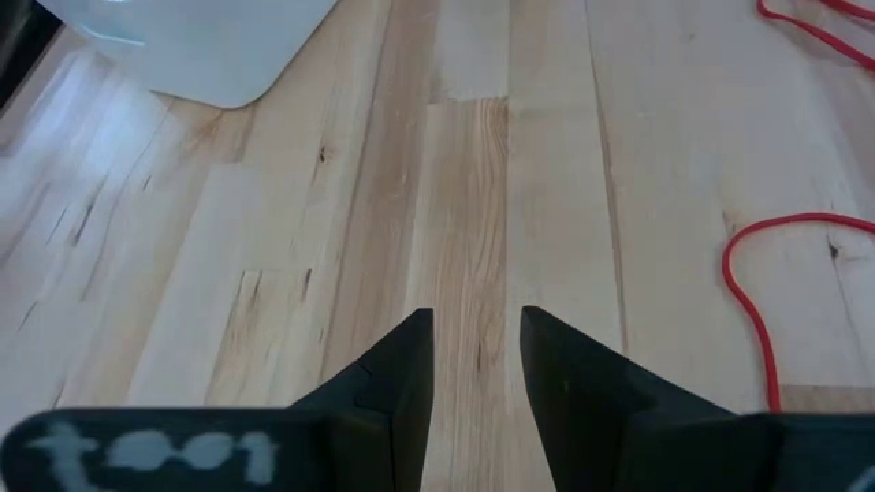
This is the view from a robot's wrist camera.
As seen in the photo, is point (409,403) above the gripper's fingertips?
no

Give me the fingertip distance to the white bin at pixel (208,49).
23.8 cm

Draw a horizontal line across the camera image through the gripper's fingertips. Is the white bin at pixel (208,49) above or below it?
above

